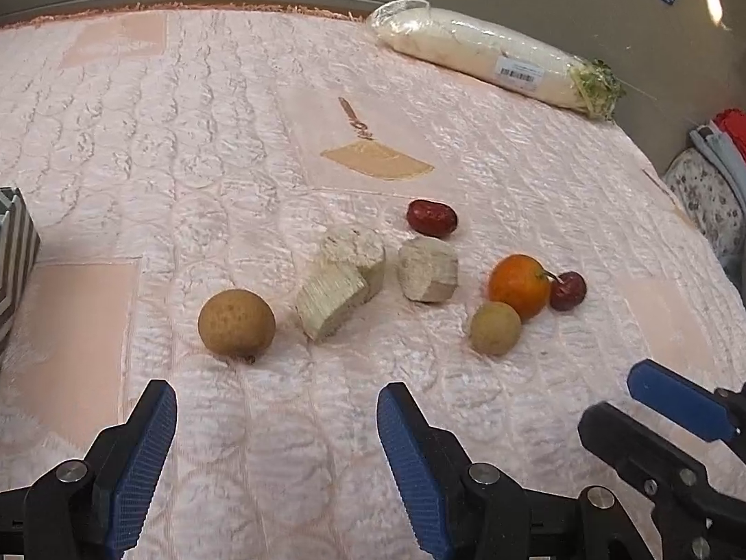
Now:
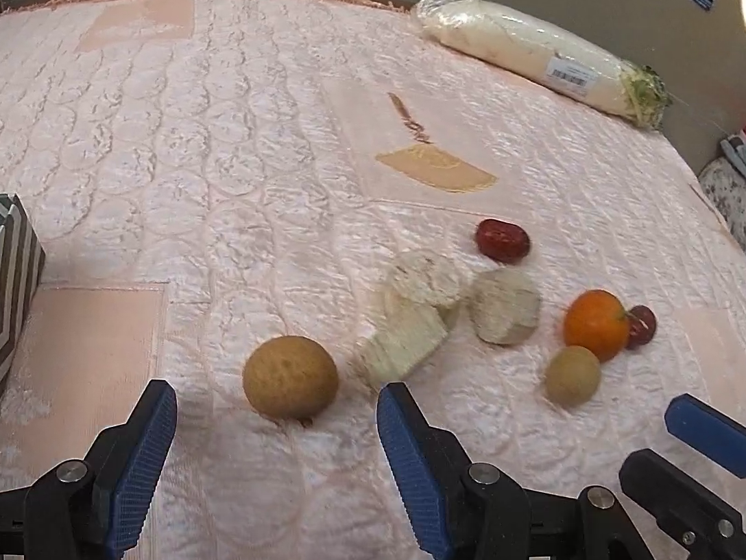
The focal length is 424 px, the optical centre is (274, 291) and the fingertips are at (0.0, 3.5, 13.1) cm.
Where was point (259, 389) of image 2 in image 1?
[209, 328]
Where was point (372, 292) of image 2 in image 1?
[311, 262]
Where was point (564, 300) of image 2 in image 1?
[490, 267]
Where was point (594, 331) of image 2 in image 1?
[514, 289]
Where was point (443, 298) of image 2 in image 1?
[366, 260]
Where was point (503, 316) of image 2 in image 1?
[424, 276]
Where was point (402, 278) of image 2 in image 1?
[331, 246]
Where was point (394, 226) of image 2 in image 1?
[333, 209]
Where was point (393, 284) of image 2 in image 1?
[324, 251]
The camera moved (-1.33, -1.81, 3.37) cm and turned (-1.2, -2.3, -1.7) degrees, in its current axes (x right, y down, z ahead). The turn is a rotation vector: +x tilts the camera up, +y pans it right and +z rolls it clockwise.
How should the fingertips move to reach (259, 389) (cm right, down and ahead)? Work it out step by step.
Same point in image 1: (209, 328)
Lens distortion: small
Corrected for the turn = (209, 328) rotated by (1.2, 2.3, 1.7) degrees = (225, 317)
Shift in y = 317 − 389 = -72 px
Pixels from centre = 317 − 291 = 26 px
Depth = (focal length × move down − pixels from centre × move ahead) / shift = (424 × (-1.81) − 26 × 3.37) / (-72) = (-767.44 − 87.62) / (-72) = -855.06 / (-72) = 11.9 cm
Right of the camera = (x − centre x) × depth / focal length = (259 − 274) × 11.9 / 424 = -0.4 cm
Down from the camera = (y − centre y) × depth / focal length = (389 − 291) × 11.9 / 424 = 2.8 cm
From the fingertips = (right, down, depth) − fingertips = (-0.4, 2.8, 11.9) − (0.0, 3.5, 13.1) = (-0.4, -0.7, -1.2) cm
If I closed now, would that point be between the fingertips? yes
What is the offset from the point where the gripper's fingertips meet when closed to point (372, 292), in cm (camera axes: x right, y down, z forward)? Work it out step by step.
Same point in image 1: (311, 262)
Lens distortion: small
Corrected for the turn = (311, 262) rotated by (1.2, 2.3, 1.7) degrees = (329, 254)
Shift in x = 329 − 372 = -43 px
Pixels from centre = 329 − 274 = 55 px
Depth = (focal length × move right − pixels from centre × move ahead) / shift = (424 × (-1.33) − 55 × 3.37) / (-43) = (-563.92 − 185.35) / (-43) = -749.27 / (-43) = 17.4 cm
Right of the camera = (x − centre x) × depth / focal length = (372 − 274) × 17.4 / 424 = 4.0 cm
Down from the camera = (y − centre y) × depth / focal length = (292 − 291) × 17.4 / 424 = 0.0 cm
From the fingertips = (right, down, depth) − fingertips = (4.0, 0.0, 17.4) − (0.0, 3.5, 13.1) = (4.0, -3.5, 4.3) cm
If I closed now, would that point be between the fingertips? no
